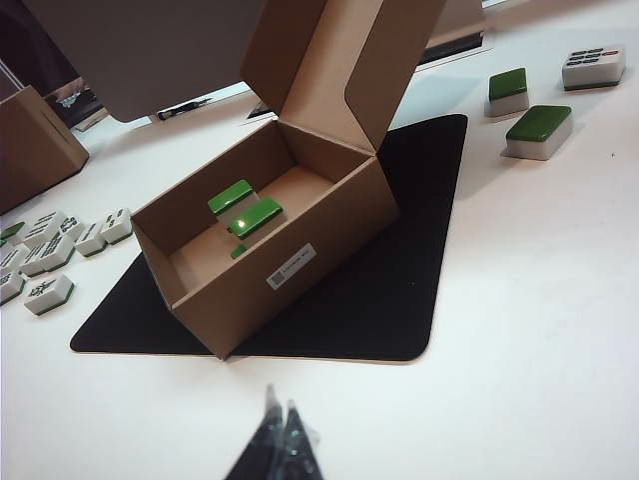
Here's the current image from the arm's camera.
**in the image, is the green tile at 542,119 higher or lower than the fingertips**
higher

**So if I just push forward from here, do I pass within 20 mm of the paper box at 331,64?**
yes

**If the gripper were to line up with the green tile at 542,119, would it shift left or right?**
right

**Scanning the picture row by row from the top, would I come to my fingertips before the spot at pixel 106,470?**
yes

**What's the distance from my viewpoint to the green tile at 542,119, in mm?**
365 mm

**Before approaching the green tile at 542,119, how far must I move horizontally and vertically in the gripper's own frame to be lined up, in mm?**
right: 176 mm, down: 28 mm

